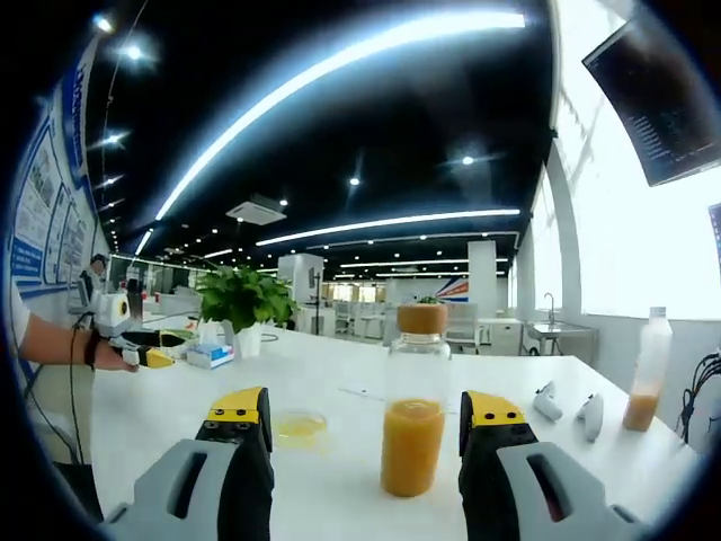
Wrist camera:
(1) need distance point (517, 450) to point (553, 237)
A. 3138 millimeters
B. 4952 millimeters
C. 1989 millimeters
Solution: A. 3138 millimeters
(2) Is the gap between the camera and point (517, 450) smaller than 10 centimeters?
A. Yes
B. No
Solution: A. Yes
